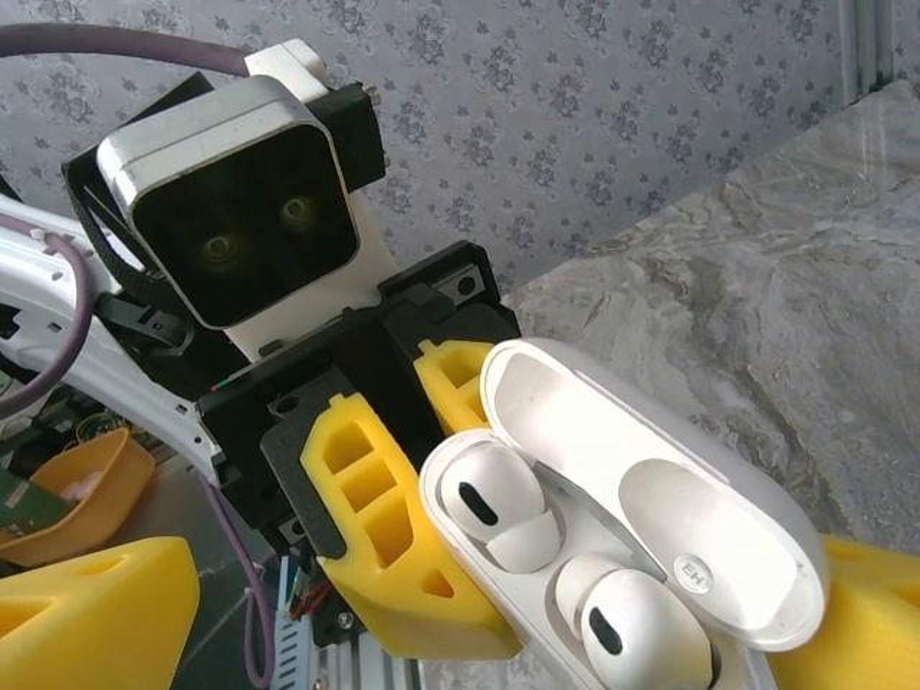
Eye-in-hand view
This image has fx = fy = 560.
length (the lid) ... 57 millimeters
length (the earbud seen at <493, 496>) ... 22 millimeters
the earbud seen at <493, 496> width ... 14 millimeters
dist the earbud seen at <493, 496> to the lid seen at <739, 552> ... 35 millimeters
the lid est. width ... 18 millimeters
